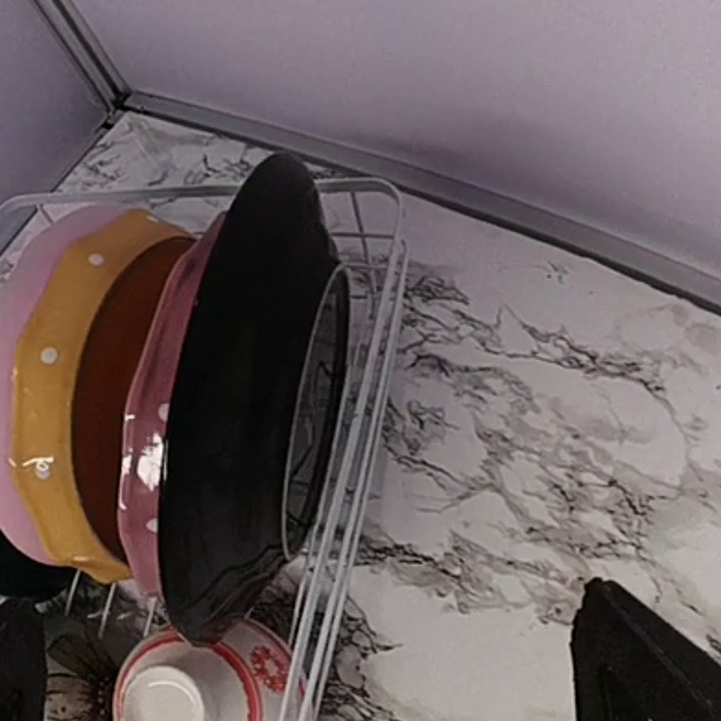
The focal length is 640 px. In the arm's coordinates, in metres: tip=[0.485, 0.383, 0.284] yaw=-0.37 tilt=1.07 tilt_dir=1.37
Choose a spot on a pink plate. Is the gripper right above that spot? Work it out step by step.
Pink plate: pixel (28, 277)
Where the gripper would land: (439, 666)
Gap right in the picture ≈ -0.140 m
Gap up in the picture ≈ 0.146 m
Picture right, in the arm's axes = (cos(yaw), sin(yaw)) = (cos(-0.37), sin(-0.37)) = (0.932, -0.362)
Picture up, in the arm's axes = (-sin(yaw), cos(yaw)) = (0.362, 0.932)
Move = gap right × picture right + gap up × picture up = -0.140 × (0.932, -0.362) + 0.146 × (0.362, 0.932) = (-0.078, 0.187) m
Goal = tip + move = (0.485, 0.383) + (-0.078, 0.187) = (0.407, 0.570) m
Length of the move = √((-0.078)² + 0.187²) = 0.203 m
Lined up (within 0.02 m)? 0.203 ≥ 0.02, so no
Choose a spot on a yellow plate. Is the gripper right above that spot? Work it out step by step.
Yellow plate: pixel (52, 340)
Where the gripper would land: (439, 666)
Gap right in the picture ≈ -0.124 m
Gap up in the picture ≈ 0.116 m
Picture right, in the arm's axes = (cos(yaw), sin(yaw)) = (cos(-0.37), sin(-0.37)) = (0.932, -0.362)
Picture up, in the arm's axes = (-sin(yaw), cos(yaw)) = (0.362, 0.932)
Move = gap right × picture right + gap up × picture up = -0.124 × (0.932, -0.362) + 0.116 × (0.362, 0.932) = (-0.074, 0.153) m
Goal = tip + move = (0.485, 0.383) + (-0.074, 0.153) = (0.411, 0.536) m
Length of the move = √((-0.074)² + 0.153²) = 0.170 m
Lined up (within 0.02 m)? 0.170 ≥ 0.02, so no
